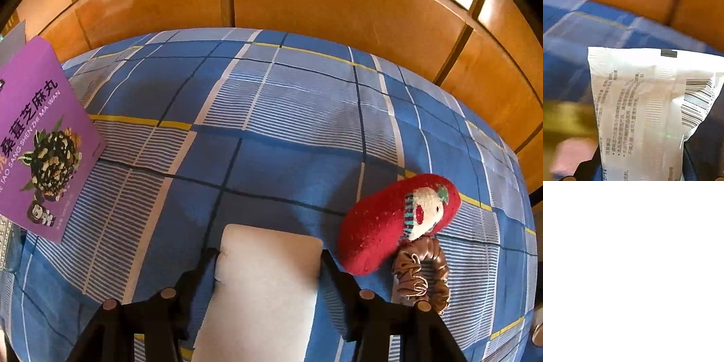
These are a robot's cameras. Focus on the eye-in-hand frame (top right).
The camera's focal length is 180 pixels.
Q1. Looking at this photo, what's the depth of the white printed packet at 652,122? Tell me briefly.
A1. 99 millimeters from the camera.

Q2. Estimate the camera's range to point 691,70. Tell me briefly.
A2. Roughly 114 millimeters from the viewpoint.

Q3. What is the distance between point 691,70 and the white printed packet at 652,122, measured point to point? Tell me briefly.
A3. roughly 43 millimeters

